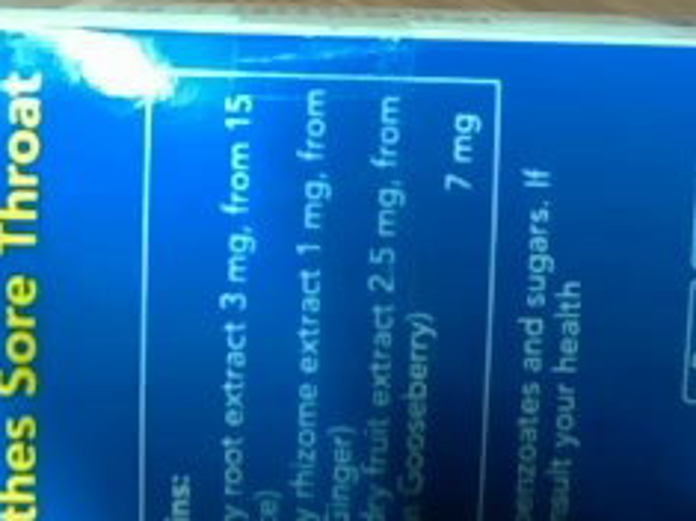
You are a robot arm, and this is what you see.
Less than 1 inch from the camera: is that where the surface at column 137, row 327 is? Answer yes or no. No.
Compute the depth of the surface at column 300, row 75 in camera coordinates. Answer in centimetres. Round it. It's roughly 6 centimetres from the lens.
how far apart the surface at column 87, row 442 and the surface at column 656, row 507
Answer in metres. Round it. Estimated: 0.04 metres.
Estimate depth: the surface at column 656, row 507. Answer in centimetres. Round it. It's roughly 7 centimetres from the lens.
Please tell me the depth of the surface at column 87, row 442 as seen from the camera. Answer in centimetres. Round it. Roughly 7 centimetres from the viewpoint.
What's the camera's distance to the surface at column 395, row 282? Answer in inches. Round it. It's roughly 3 inches from the lens.
